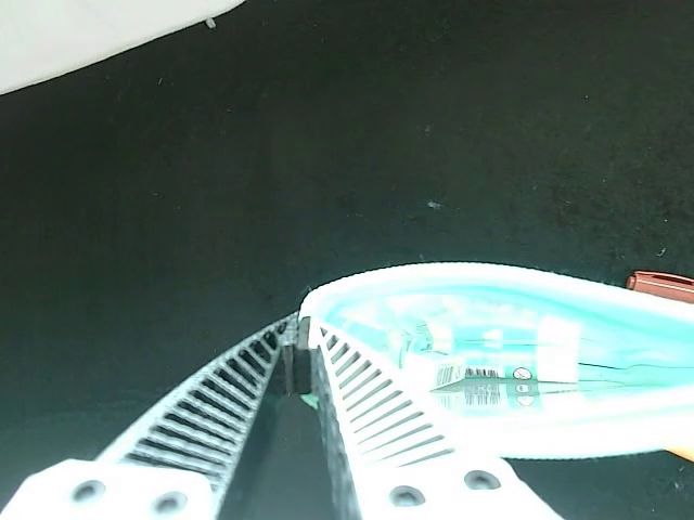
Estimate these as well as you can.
> Depth to pixel 191,323, please. Reply in plain English.
The camera is 33.8cm from pixel 191,323.
> which is deeper pixel 240,446 or pixel 357,91
Reply in plain English.
My answer is pixel 357,91.
> If I'm looking through this camera, how far away is pixel 157,463? Reply in plain English.
It's roughly 9.0cm from the lens.
> Give me the depth of pixel 441,203. Reply in plain English.
It's about 30.8cm away.
> How far away from the viewer does pixel 535,191 sit? Reply in plain English.
Looks like 29.6cm.
